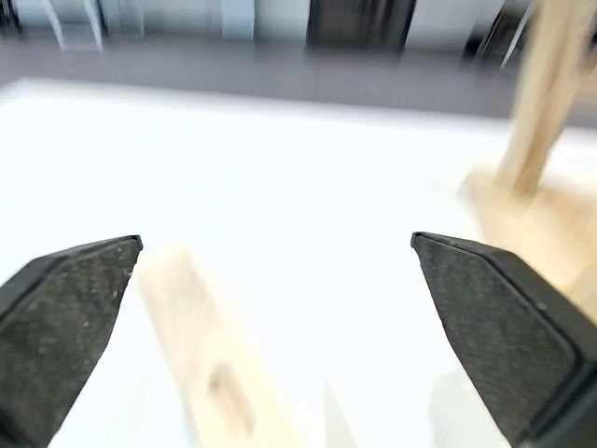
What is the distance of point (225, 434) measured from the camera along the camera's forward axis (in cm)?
11.9

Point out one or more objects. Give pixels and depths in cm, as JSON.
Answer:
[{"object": "loose leg", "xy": [204, 373], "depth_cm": 13.4}]

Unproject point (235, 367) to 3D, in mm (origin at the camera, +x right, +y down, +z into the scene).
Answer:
(-29, 65, 138)

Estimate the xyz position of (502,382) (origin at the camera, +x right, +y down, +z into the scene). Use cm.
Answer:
(4.5, 3.2, 6.1)

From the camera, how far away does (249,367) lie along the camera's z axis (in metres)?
0.138

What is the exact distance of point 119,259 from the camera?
8.6cm

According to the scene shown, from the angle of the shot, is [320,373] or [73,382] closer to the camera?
[73,382]

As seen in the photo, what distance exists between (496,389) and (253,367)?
0.344ft

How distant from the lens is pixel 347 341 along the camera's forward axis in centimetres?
15.1

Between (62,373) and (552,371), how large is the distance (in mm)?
101

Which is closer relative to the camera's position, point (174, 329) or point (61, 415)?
point (61, 415)

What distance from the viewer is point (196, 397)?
12.7 centimetres

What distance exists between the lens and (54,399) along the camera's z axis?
62 millimetres

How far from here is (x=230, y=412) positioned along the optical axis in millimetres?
124

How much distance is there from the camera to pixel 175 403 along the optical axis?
12.5 centimetres

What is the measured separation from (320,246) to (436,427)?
0.115 meters

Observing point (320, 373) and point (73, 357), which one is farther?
point (320, 373)

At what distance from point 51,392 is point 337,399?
0.111 meters
